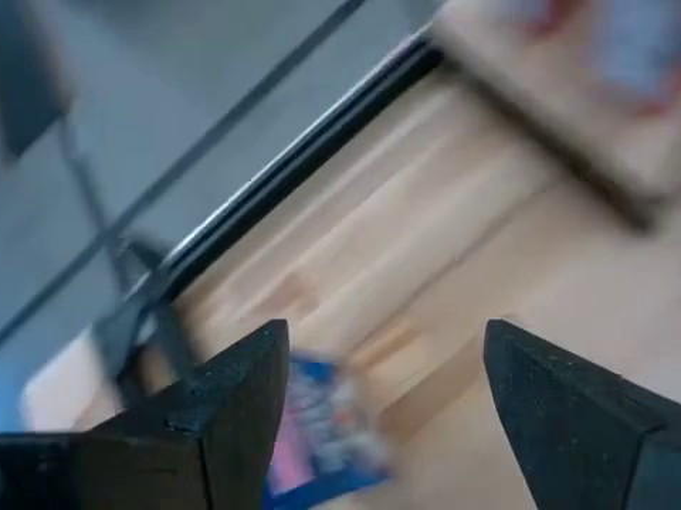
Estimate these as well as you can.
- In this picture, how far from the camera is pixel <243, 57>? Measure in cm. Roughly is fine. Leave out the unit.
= 172
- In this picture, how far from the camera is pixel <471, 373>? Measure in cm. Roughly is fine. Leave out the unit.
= 28
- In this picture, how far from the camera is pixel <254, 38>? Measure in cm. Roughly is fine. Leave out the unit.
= 172
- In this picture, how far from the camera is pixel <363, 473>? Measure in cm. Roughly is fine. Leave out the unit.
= 23
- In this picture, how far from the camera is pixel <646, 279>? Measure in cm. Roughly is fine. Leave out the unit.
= 26
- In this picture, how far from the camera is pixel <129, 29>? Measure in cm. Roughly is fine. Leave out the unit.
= 210
